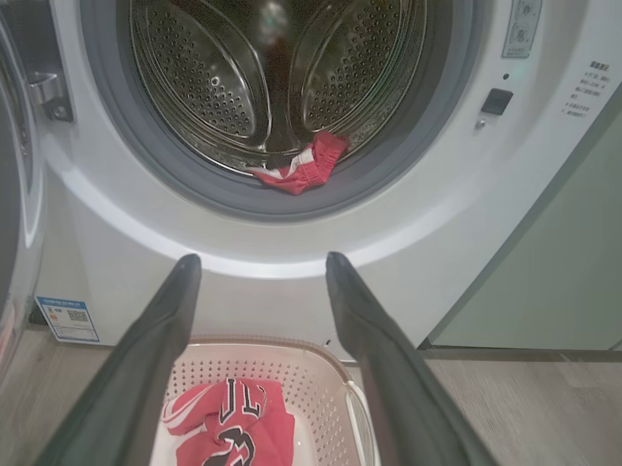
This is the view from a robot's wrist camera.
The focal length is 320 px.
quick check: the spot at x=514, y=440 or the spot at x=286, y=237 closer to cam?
spot at x=286, y=237

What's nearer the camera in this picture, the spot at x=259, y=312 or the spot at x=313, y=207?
spot at x=313, y=207

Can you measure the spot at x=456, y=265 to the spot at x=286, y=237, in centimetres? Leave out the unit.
23.1

